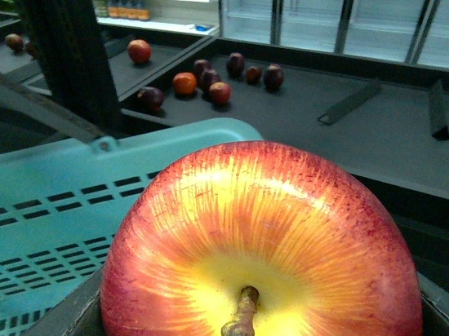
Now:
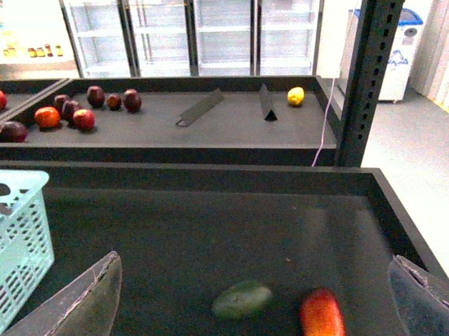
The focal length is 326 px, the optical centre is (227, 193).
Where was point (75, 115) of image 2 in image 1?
[212, 88]
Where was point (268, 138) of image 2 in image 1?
[434, 166]
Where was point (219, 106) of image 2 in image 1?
[373, 101]
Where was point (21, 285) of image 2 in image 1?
hidden
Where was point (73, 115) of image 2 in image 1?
[209, 87]
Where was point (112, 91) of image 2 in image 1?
[252, 58]
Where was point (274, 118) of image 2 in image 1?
[447, 137]
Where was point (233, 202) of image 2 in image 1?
hidden
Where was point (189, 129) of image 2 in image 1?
[334, 129]
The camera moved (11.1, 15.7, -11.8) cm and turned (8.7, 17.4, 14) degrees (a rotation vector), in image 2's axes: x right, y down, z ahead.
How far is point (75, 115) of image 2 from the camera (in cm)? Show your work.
Match in image 1: (212, 88)
Lens distortion: small
Corrected for the turn = (212, 88) rotated by (-8.7, -17.4, -14) degrees = (91, 154)
Disparity in y = 154 - 115 = 39 px
Pixels from centre = 154 - 193 = -39 px
Depth = (focal length * move down - pixels from centre * move ahead) / disparity = (326 * 15.7 - (-39) * (-11.8)) / 39 = (5118.2 - 460.2) / 39 = 4658 / 39 = 119.4 cm
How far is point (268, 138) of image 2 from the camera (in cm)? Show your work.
Match in image 1: (434, 166)
Lens distortion: small
Corrected for the turn = (434, 166) rotated by (-8.7, -17.4, -14) degrees = (309, 184)
Disparity in y = 184 - 138 = 46 px
Pixels from centre = 184 - 193 = -9 px
Depth = (focal length * move down - pixels from centre * move ahead) / disparity = (326 * 15.7 - (-9) * (-11.8)) / 46 = (5118.2 - 106.2) / 46 = 5012 / 46 = 109.0 cm
